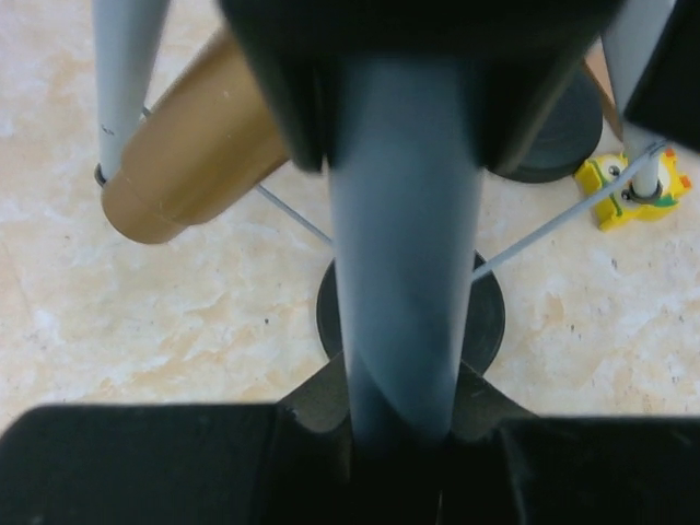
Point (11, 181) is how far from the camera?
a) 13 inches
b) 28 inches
a

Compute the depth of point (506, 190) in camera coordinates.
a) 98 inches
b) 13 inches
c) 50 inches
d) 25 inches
b

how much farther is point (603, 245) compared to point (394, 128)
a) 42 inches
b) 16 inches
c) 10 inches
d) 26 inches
c

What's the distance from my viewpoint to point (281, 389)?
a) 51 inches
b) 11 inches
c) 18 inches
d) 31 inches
b

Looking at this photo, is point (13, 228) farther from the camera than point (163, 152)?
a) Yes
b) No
a

